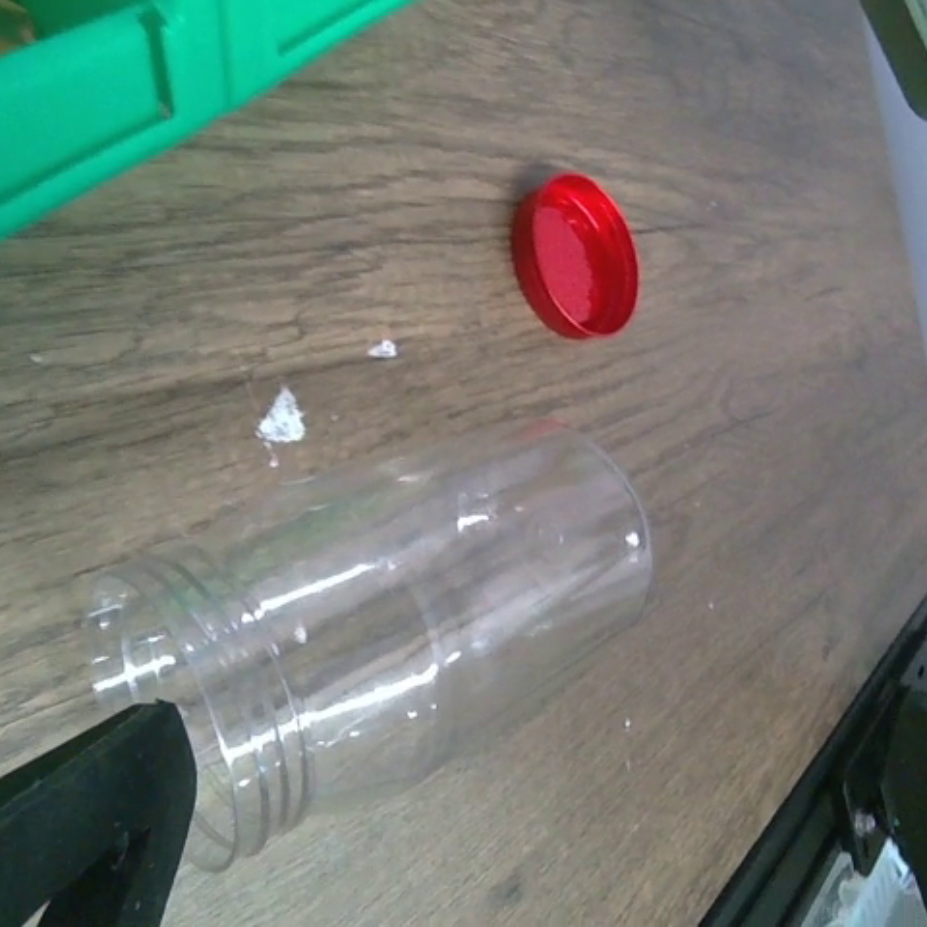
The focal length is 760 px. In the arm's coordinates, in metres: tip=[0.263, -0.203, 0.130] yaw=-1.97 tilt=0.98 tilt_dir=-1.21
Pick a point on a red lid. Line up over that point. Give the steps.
Red lid: pixel (574, 255)
Going straight down, the gripper lands at: (169, 682)
Offset right in the picture ≈ 0.149 m
Offset up in the picture ≈ 0.156 m
Picture right, in the arm's axes = (cos(yaw), sin(yaw)) = (cos(-1.97), sin(-1.97)) = (-0.389, -0.921)
Picture up, in the arm's axes = (-sin(yaw), cos(yaw)) = (0.921, -0.389)
Move = offset right * picture right + offset up * picture up = 0.149 * (-0.389, -0.921) + 0.156 * (0.921, -0.389) = (0.086, -0.198) m
Goal = tip + move = (0.263, -0.203) + (0.086, -0.198) = (0.349, -0.401) m
Length of the move = sqrt(0.086^2 + (-0.198)^2) = 0.216 m
Lined up already (within 0.02 m)? 0.216 >= 0.02, so no
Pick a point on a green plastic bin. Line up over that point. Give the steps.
Green plastic bin: pixel (20, 130)
Going straight down, the gripper lands at: (169, 682)
Offset right in the picture ≈ -0.047 m
Offset up in the picture ≈ 0.102 m
Picture right, in the arm's axes = (cos(yaw), sin(yaw)) = (cos(-1.97), sin(-1.97)) = (-0.389, -0.921)
Picture up, in the arm's axes = (-sin(yaw), cos(yaw)) = (0.921, -0.389)
Move = offset right * picture right + offset up * picture up = -0.047 * (-0.389, -0.921) + 0.102 * (0.921, -0.389) = (0.112, 0.004) m
Goal = tip + move = (0.263, -0.203) + (0.112, 0.004) = (0.375, -0.199) m
Length of the move = sqrt(0.112^2 + 0.004^2) = 0.112 m
Lined up already (within 0.02 m)? 0.112 >= 0.02, so no
